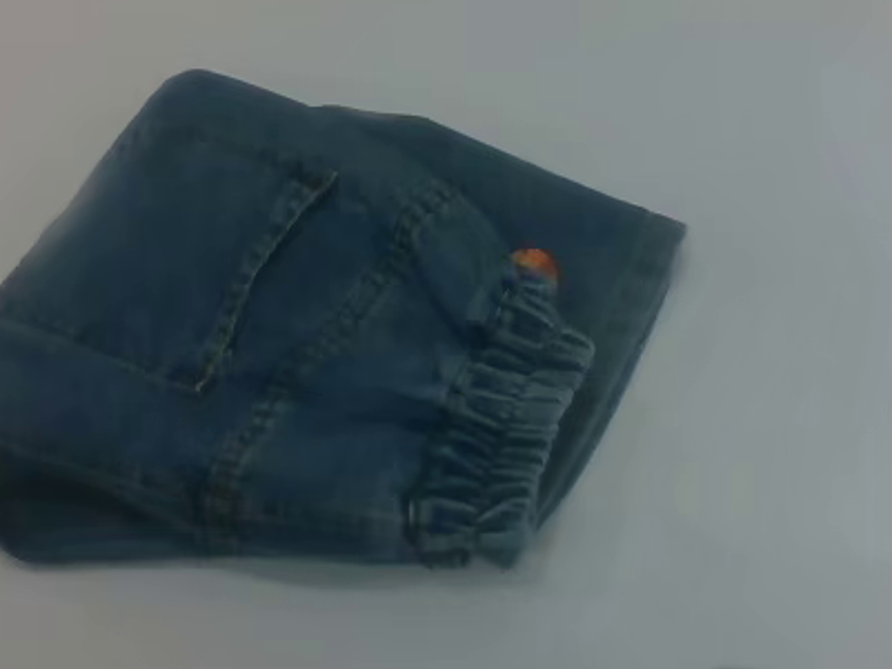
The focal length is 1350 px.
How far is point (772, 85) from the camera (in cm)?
65.9
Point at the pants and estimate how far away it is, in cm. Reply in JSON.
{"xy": [248, 336], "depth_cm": 55.5}
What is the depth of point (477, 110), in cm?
66.7
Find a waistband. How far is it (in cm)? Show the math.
Position in the image: (494, 441)
Endpoints: (448, 397), (554, 437)
Apparent size = sqrt((554 - 448)^2 + (437 - 397)^2) = 113 px
True size ≈ 4.4 cm
Distance from the camera = focal length * true size / apparent size = 1350 * 4.4 / 113 = 52.6 cm
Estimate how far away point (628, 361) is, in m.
0.549
